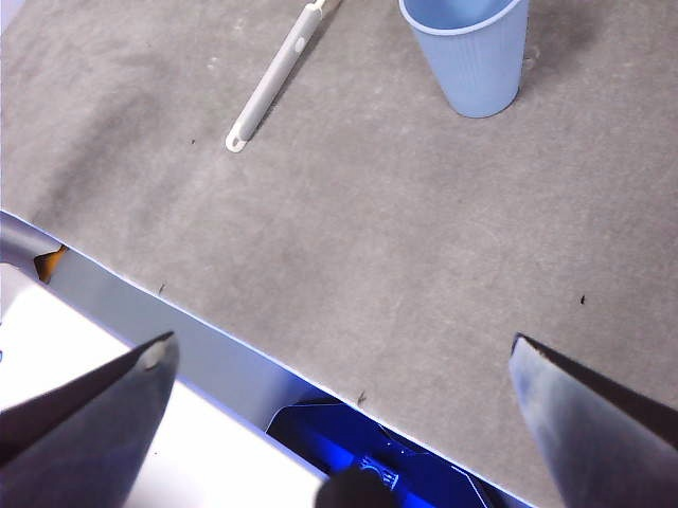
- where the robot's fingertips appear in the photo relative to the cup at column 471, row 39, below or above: Below
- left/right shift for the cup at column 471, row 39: Right by 7.6cm
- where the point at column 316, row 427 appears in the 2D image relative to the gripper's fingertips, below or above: Below
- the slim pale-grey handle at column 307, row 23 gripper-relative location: Left by 3.7cm; up by 11.1cm; forward by 39.9cm
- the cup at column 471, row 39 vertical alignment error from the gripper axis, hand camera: Up by 8.8cm
